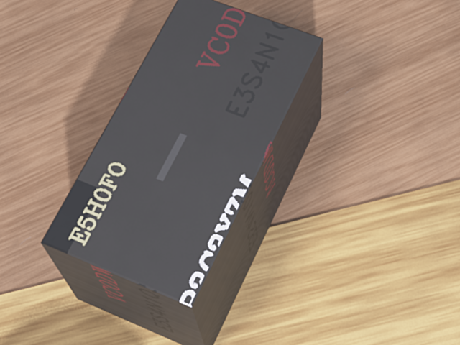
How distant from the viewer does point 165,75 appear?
445mm

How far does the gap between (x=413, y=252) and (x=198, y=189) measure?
0.399 feet

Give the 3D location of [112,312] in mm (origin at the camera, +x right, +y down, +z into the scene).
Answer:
(-55, 65, 474)

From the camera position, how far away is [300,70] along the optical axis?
442 mm

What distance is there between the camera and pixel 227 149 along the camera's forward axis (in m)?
0.428

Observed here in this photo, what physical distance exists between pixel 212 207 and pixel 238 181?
0.016 m

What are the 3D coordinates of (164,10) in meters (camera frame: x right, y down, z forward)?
(-0.036, -0.088, 0.553)

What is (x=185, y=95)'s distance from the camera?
17.34 inches

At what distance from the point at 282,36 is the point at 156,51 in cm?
5.6

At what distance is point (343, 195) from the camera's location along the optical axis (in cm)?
50.0

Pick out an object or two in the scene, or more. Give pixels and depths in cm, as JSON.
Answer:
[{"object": "box", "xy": [190, 170], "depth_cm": 42.5}]

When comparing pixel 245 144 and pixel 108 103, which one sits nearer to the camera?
pixel 245 144

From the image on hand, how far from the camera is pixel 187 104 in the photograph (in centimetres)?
43.8

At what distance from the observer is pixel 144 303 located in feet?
1.412

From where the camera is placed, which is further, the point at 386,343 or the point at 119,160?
the point at 386,343

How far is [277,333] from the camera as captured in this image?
470mm

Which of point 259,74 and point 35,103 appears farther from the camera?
point 35,103

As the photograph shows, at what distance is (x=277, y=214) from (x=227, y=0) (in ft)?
0.424
